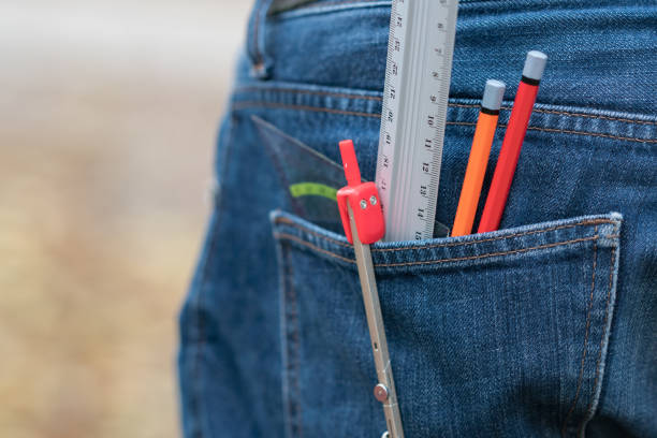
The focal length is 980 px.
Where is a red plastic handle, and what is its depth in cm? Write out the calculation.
Position in the image: (360, 201)
Edges: (344, 141), (370, 243)
Span in the image = sqrt((370 - 344)^2 + (243 - 141)^2) = 105 px
Real span: about 4.6 cm
Depth = focal length * real span / span in the image = 980 * 4.6 / 105 = 42.9 cm
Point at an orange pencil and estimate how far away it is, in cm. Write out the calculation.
Position in the image: (479, 157)
Edges: (460, 235), (497, 81)
Span in the image = sqrt((497 - 460)^2 + (235 - 81)^2) = 158 px
Real span: about 6.7 cm
Depth = focal length * real span / span in the image = 980 * 6.7 / 158 = 41.6 cm
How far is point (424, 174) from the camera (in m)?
0.424
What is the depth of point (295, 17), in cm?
51.5
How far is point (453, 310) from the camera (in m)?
0.427
